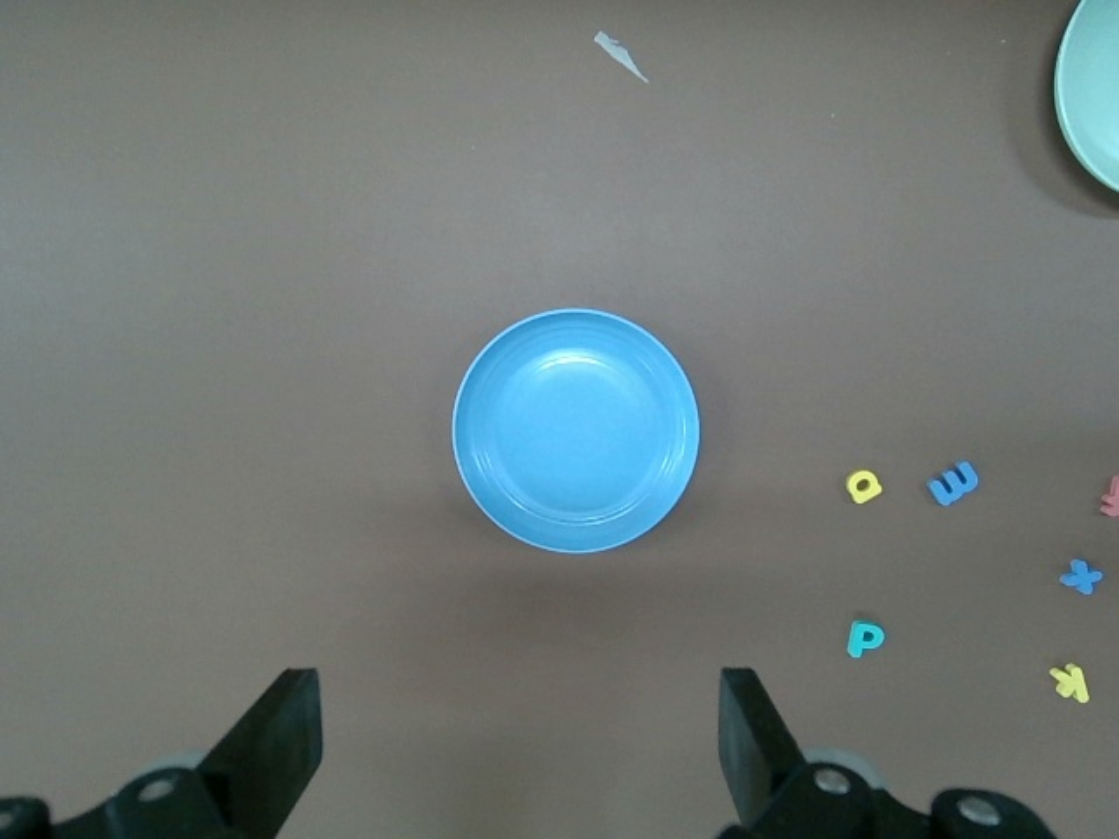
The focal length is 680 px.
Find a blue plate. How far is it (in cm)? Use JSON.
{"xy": [577, 415], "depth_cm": 56.1}
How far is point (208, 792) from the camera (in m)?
0.11
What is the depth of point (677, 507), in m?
0.57
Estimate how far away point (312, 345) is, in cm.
56.8
